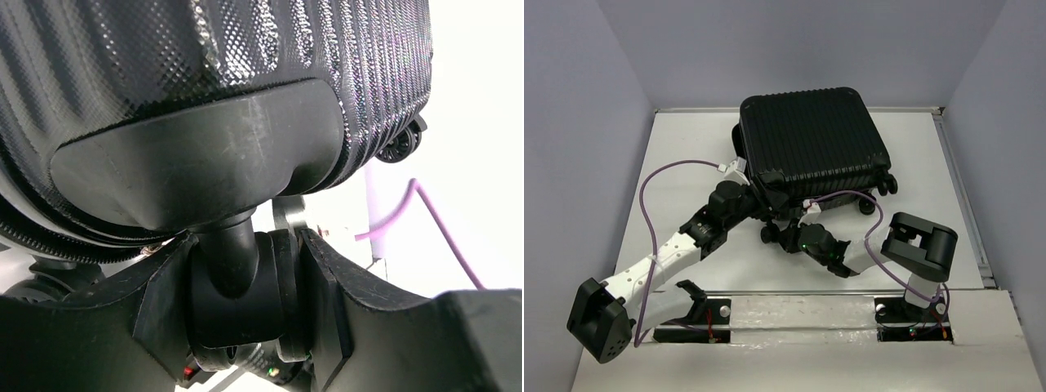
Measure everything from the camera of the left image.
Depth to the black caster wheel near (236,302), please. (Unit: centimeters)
The camera is 10.4 centimeters from the black caster wheel near (236,302).

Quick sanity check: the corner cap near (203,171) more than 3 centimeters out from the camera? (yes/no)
Yes.

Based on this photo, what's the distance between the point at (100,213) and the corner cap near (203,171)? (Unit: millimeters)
My estimate is 39 millimeters.

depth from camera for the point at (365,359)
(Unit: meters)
0.064 meters, roughly.

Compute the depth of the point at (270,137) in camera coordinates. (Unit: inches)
Around 2.9 inches.

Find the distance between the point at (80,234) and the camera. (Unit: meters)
0.102 meters, roughly.

